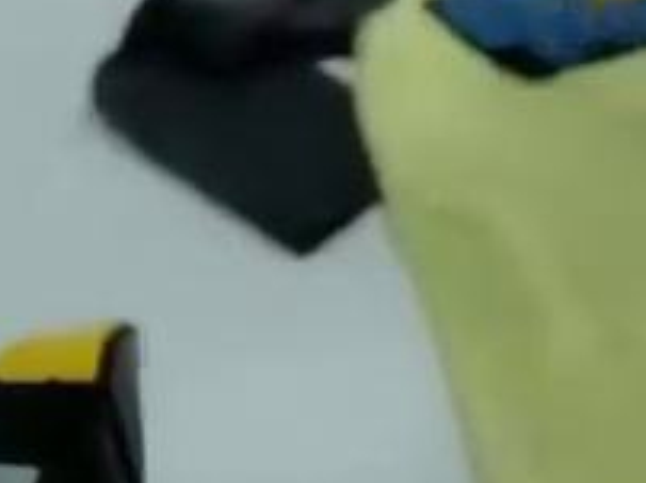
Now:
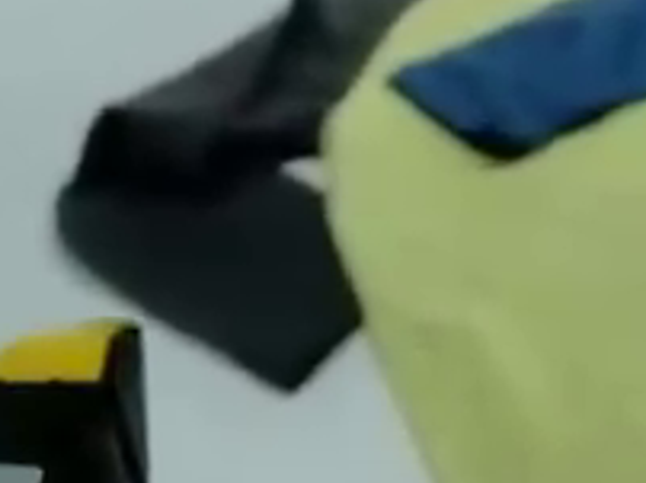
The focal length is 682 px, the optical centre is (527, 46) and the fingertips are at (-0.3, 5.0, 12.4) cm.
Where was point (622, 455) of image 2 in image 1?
[620, 351]
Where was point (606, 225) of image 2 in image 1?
[620, 146]
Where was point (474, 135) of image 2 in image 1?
[504, 54]
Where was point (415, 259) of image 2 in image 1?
[436, 157]
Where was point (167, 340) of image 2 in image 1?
[190, 201]
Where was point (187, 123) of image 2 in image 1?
[232, 13]
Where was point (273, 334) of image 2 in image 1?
[293, 205]
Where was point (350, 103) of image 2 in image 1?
[386, 17]
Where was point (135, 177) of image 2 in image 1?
[178, 54]
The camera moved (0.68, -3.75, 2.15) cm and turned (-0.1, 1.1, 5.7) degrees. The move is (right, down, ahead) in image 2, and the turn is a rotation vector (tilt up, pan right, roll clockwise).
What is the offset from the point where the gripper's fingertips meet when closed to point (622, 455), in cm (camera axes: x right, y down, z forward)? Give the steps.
Same point in image 1: (620, 351)
Lens distortion: too large to triangulate
Depth ≈ 20.2 cm
Right of the camera ≈ 3.3 cm
Down from the camera ≈ 14.1 cm
From the fingertips = (right, down, depth) - fingertips = (3.3, 14.1, 20.2) - (-0.3, 5.0, 12.4) = (3.6, 9.1, 7.8) cm
Would closing now pinch that exact spot? no
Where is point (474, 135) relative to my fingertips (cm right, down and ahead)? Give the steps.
Same point in image 1: (504, 54)
Lens distortion: small
Corrected for the turn = (504, 54) rotated by (0.1, -1.1, -5.7) degrees = (492, 56)
Shift in y = 56 - 135 = -79 px
Pixels from centre = 56 - 46 = 10 px
Depth = (focal length · move down - pixels from centre · move ahead) / shift = (682 · (-3.75) - 10 · 2.15) / (-79) = (-2557.5 - 21.5) / (-79) = -2579 / (-79) = 32.6 cm
Right of the camera = (x - centre x) · depth / focal length = (474 - 527) · 32.6 / 682 = -2.5 cm
Down from the camera = (y - centre y) · depth / focal length = (135 - 46) · 32.6 / 682 = 4.3 cm
From the fingertips = (right, down, depth) - fingertips = (-2.5, 4.3, 32.6) - (-0.3, 5.0, 12.4) = (-2.2, -0.7, 20.2) cm
Would closing now pinch that exact spot? no
